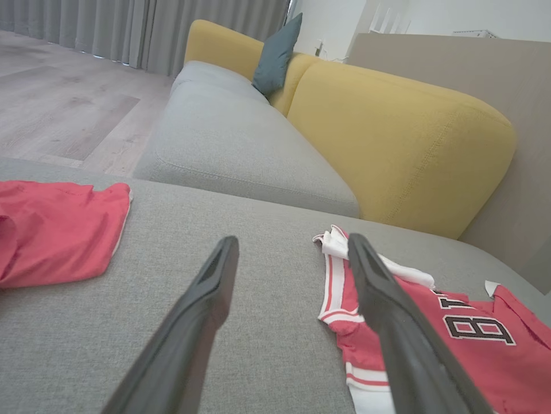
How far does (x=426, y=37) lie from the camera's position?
1.140 meters

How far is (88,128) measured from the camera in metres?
1.401

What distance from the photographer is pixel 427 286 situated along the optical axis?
30.6 cm

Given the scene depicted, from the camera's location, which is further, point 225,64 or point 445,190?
point 225,64

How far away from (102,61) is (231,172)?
315.1cm

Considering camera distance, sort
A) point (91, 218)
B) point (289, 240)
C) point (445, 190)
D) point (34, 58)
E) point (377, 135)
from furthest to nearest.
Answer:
point (34, 58)
point (377, 135)
point (445, 190)
point (289, 240)
point (91, 218)

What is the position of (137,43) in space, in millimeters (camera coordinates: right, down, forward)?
(-1467, -1740, 3074)

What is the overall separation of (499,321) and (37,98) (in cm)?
209.9

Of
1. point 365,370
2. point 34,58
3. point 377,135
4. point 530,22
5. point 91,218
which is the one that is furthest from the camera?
point 34,58

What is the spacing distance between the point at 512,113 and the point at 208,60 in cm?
247.9

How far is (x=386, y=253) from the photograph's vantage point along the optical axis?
427 millimetres

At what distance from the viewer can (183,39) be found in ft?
10.485

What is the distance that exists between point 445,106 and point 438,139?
0.276 feet

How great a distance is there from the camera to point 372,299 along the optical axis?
3.01 inches

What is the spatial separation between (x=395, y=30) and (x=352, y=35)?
256mm

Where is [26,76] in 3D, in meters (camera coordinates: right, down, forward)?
(-1.562, -0.820, 1.789)

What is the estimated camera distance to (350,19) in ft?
5.818

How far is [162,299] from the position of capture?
238 mm

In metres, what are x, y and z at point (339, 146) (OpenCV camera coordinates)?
(0.229, -0.214, 1.002)

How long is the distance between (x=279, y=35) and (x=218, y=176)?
1598 millimetres

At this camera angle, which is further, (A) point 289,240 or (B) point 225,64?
(B) point 225,64

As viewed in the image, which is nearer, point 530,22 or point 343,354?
point 343,354

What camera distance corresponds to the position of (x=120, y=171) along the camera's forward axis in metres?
1.139
